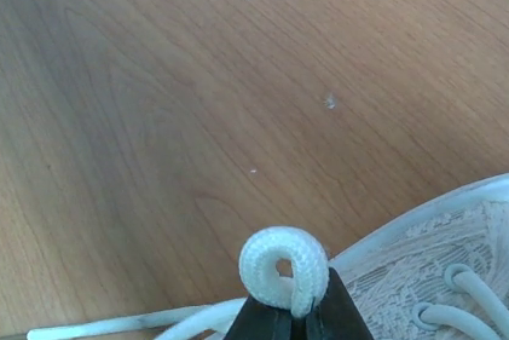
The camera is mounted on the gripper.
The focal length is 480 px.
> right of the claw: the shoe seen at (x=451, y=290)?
yes
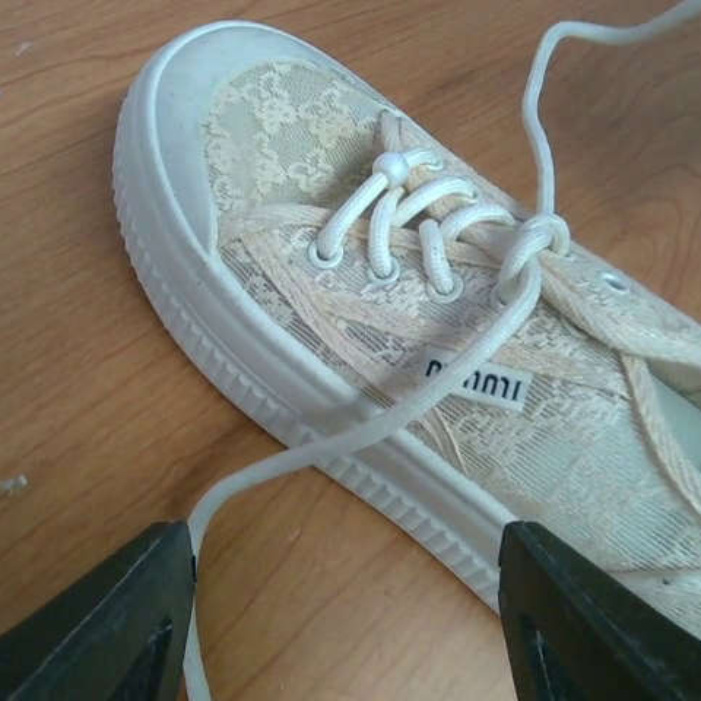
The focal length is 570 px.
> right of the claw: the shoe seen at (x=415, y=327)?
yes
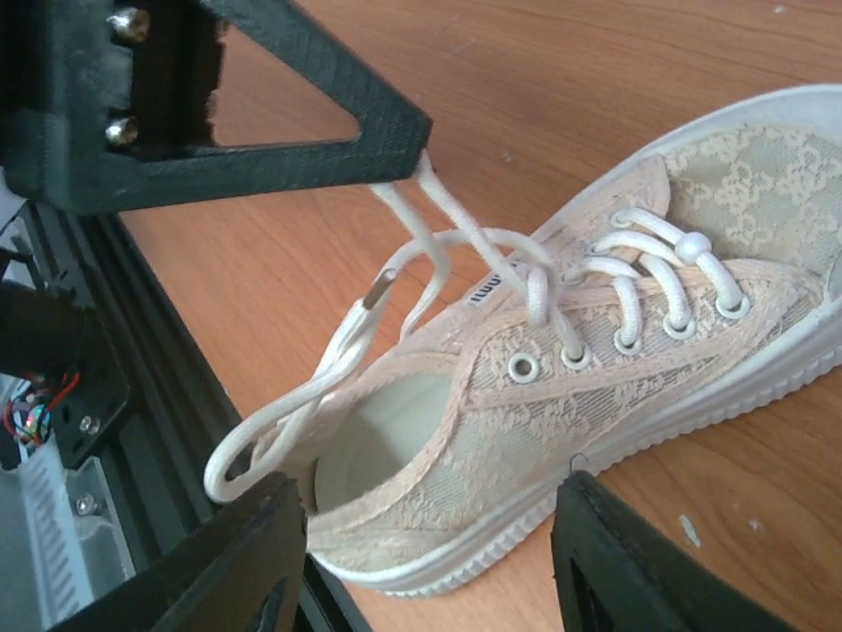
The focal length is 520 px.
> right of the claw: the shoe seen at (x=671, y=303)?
yes
